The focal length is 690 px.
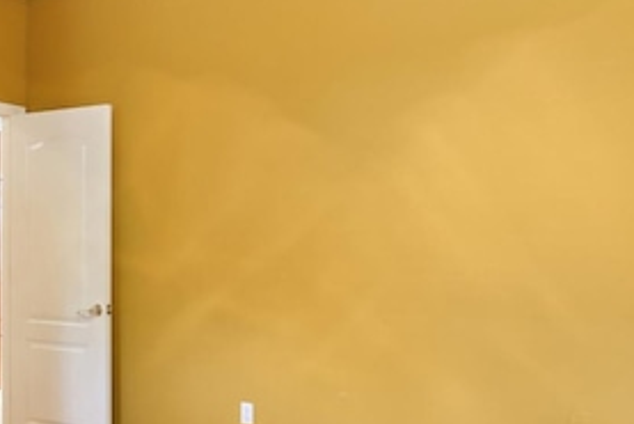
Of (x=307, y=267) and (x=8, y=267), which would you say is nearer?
(x=307, y=267)

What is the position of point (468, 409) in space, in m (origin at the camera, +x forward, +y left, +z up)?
(3.06, -0.68, -0.88)

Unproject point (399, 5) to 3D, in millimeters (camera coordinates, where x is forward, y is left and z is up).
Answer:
(3234, -387, 967)

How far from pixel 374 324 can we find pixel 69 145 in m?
2.04

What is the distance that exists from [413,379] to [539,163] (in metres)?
1.13

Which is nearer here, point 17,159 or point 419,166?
point 419,166

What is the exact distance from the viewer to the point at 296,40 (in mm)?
3476

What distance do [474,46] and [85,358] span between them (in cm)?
267

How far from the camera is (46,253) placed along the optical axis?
403 centimetres

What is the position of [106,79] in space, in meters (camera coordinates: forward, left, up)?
(4.01, 1.23, 0.77)

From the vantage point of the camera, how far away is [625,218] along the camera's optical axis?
9.14 ft

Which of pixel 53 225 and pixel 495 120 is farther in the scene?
pixel 53 225

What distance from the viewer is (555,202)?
291cm

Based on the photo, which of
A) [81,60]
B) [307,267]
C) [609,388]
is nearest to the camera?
[609,388]

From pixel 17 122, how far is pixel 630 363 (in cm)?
357

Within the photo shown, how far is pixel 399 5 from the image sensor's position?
3.23m

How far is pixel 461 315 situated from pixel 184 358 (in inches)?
62.0

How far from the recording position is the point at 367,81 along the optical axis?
10.8ft

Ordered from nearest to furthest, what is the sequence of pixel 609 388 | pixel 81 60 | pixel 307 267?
pixel 609 388 < pixel 307 267 < pixel 81 60

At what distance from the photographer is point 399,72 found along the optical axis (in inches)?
127

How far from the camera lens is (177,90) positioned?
3.79 metres

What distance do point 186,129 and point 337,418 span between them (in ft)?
5.64

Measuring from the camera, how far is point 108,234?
3819 mm
